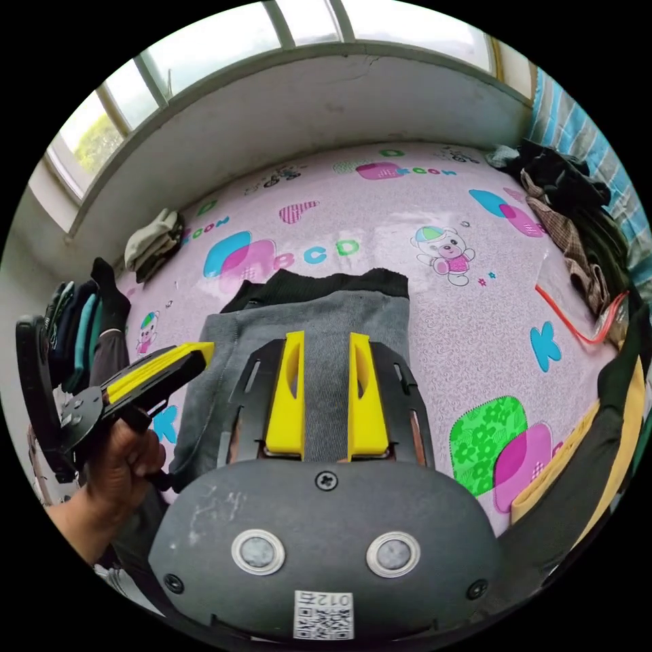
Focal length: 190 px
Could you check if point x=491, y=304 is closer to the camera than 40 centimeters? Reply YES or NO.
YES
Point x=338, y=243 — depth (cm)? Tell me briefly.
The distance between the lens and point x=338, y=243 is 34.5 centimeters.
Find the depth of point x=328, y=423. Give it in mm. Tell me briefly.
The distance from the camera to point x=328, y=423 is 176 millimeters.
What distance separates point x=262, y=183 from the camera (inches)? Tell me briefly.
The distance from the camera to point x=262, y=183 is 21.1 inches.
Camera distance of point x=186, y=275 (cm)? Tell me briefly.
Point x=186, y=275 has a depth from the camera of 42.5 centimeters.
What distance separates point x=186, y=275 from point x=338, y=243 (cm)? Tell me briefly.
The distance of point x=186, y=275 from point x=338, y=243 is about 41.2 centimeters.
